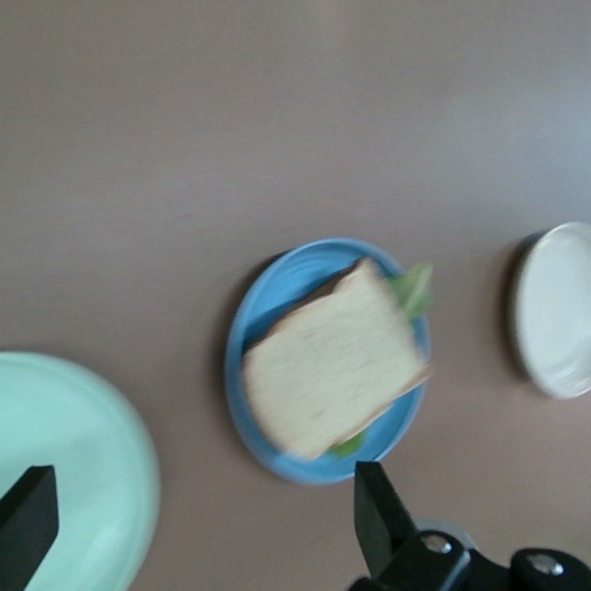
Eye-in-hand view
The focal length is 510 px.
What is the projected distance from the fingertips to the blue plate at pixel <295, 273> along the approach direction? 25.6cm.
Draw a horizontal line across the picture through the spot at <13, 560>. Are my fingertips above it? Yes.
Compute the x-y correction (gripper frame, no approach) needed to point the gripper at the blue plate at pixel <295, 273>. Right 5.5cm, up 4.9cm.
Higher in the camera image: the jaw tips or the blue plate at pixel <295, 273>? The blue plate at pixel <295, 273>.
